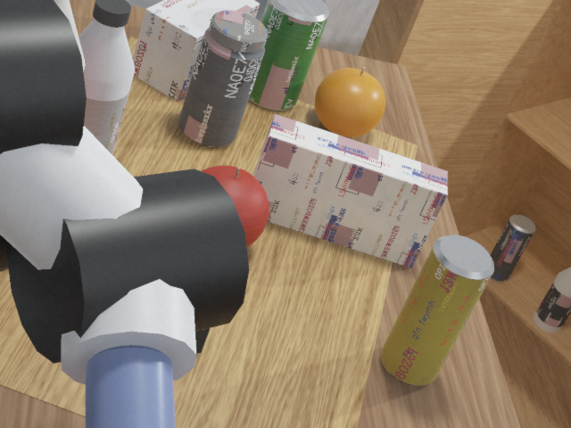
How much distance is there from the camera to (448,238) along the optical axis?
0.97 meters

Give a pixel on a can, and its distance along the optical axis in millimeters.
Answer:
(436, 309), 963 millimeters

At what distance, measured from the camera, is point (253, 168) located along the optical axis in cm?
120.1

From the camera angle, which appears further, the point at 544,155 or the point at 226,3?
the point at 544,155

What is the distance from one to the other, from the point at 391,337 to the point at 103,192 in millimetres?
392

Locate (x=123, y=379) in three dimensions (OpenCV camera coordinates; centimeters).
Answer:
(-9.3, 9.5, 68.0)

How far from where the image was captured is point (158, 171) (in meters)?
1.15

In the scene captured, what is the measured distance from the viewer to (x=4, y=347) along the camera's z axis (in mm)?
912

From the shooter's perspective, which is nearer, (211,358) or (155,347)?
(155,347)

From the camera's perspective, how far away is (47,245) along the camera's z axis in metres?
0.69

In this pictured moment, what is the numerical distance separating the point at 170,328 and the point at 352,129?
0.61 meters

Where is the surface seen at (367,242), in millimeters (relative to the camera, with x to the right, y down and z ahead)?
(79, 28, 1137)

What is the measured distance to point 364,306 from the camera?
1082 millimetres

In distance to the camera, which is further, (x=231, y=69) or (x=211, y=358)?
(x=231, y=69)

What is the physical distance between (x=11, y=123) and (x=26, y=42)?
46 millimetres

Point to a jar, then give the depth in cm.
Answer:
(223, 78), 115.0 cm

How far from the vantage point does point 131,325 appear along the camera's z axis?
2.240ft

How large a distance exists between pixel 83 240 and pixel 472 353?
50.1 cm

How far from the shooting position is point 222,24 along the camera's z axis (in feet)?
3.73
